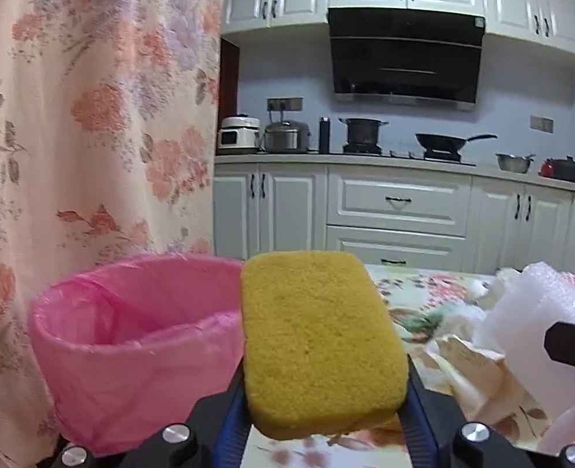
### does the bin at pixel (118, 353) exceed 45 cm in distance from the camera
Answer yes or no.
no

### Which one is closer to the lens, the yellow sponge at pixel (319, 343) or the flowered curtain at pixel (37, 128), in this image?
the yellow sponge

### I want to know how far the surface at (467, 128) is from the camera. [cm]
205 cm

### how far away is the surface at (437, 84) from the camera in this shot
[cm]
194 cm

